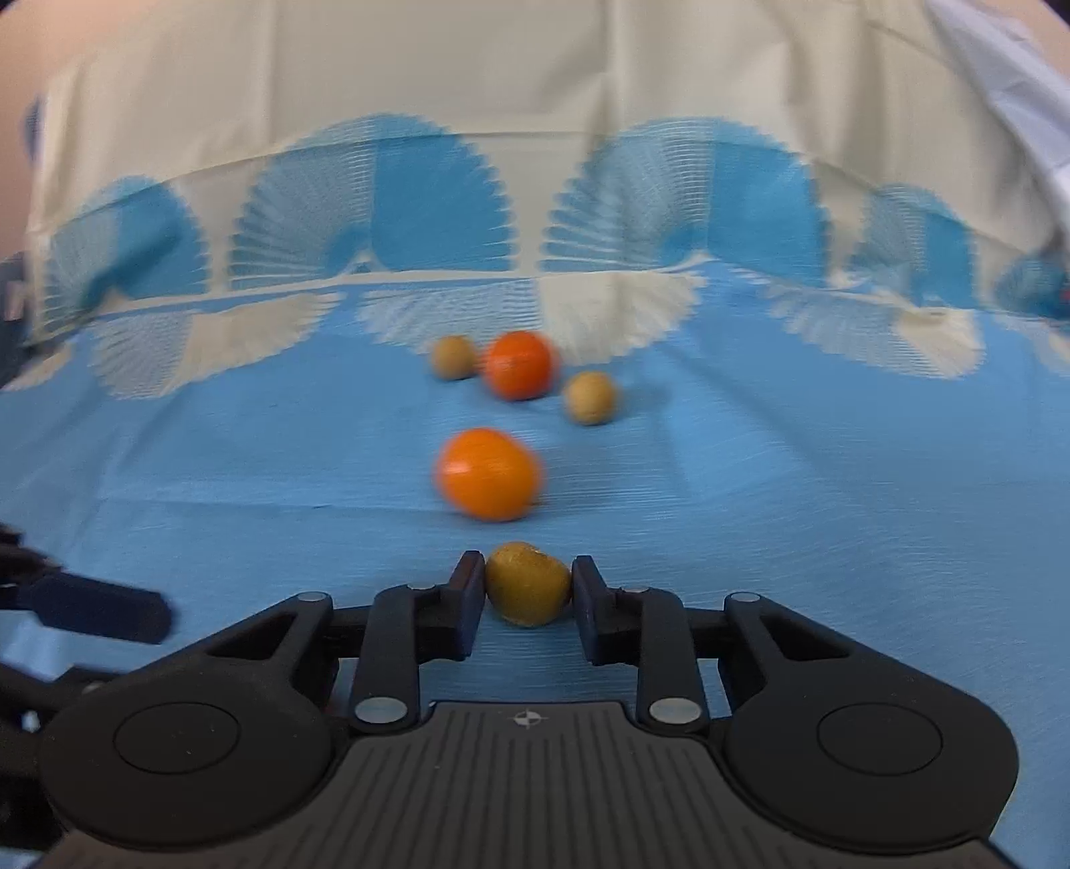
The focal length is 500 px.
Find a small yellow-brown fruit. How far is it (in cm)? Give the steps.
Position in the image: (529, 586)
Opposite edges: (486, 564), (563, 607)
Apparent span = √((563 - 486)² + (607 - 564)²) = 88 px
Real span ≈ 2.4 cm
Distance = focal length × real span / apparent span = 500 × 2.4 / 88 = 13.6 cm
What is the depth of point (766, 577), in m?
0.15
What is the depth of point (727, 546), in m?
0.17
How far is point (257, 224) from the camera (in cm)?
37.4
